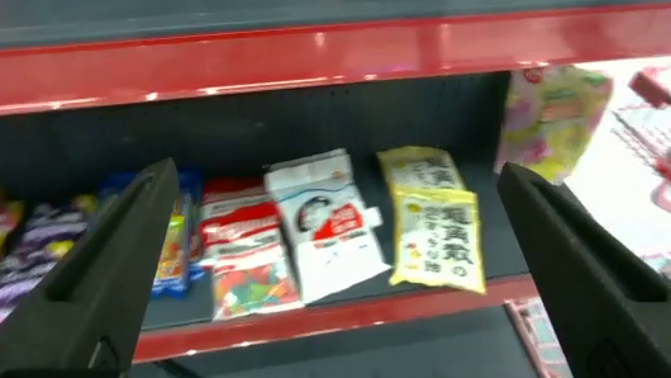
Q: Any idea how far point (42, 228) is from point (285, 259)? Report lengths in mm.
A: 396 millimetres
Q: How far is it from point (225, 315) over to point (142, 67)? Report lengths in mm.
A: 382 millimetres
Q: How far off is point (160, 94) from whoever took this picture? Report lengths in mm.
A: 277 millimetres
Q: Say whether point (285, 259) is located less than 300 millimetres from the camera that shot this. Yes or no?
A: no
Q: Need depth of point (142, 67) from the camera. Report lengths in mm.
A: 268 millimetres
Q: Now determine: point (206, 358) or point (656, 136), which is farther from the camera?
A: point (206, 358)
